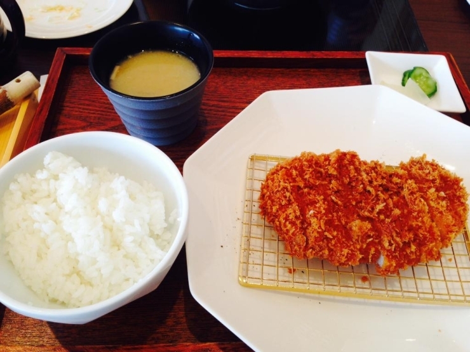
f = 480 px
Would a ruler show the blue ceramic soup bowl at pixel x=156, y=108 as wider than 0.2 metres? Yes or no?
no
Give me the longest visible dimension of the pickled cucumber slice at pixel x=421, y=80. Measure in metres.
0.036 metres
Roughly how long would you say the miso soup is, in metres?
0.074 metres
How long is the breaded pork cutlet in actual size, in metres?
0.152 metres
What is the distance between the pickled cucumber slice at pixel x=421, y=80 and the breaded pork cutlet at pixel x=362, y=209, measured point to point, in metres?
0.187 metres
